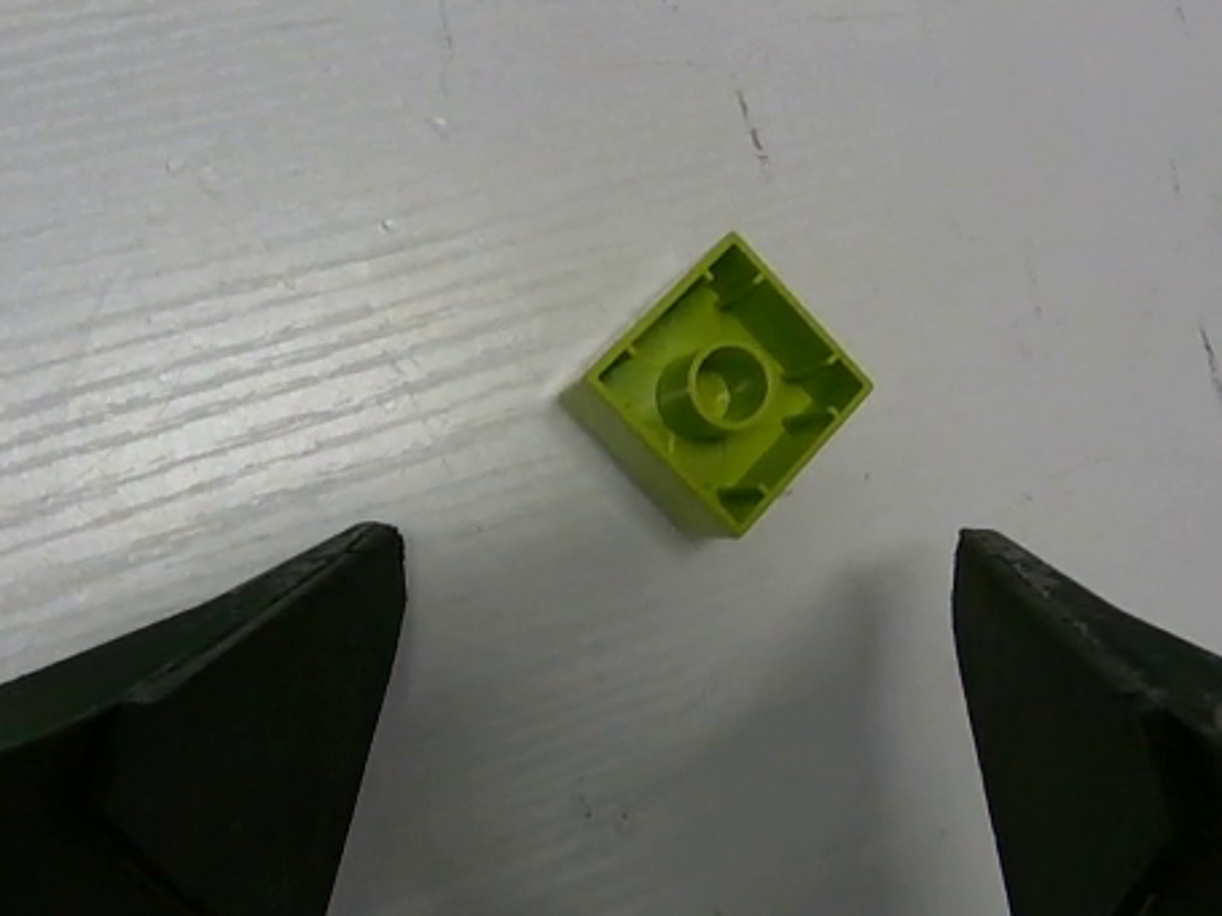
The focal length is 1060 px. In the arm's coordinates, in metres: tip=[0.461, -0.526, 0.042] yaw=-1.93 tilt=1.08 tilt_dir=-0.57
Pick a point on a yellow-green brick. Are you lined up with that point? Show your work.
Yellow-green brick: at (726, 385)
Where the gripper would land if it went straight down: (635, 558)
Offset right in the picture ≈ 0.011 m
Offset up in the picture ≈ 0.025 m
Picture right, in the arm's axes = (cos(yaw), sin(yaw)) = (cos(-1.93), sin(-1.93)) = (-0.352, -0.936)
Picture up, in the arm's axes = (-sin(yaw), cos(yaw)) = (0.936, -0.352)
Move = offset right × picture right + offset up × picture up = 0.011 × (-0.352, -0.936) + 0.025 × (0.936, -0.352) = (0.020, -0.019) m
Target = tip + move = (0.461, -0.526) + (0.020, -0.019) = (0.481, -0.545) m
Distance to move = √(0.020² + (-0.019)²) = 0.028 m
Lined up (within 0.02 m)? 0.028 ≥ 0.02, so no
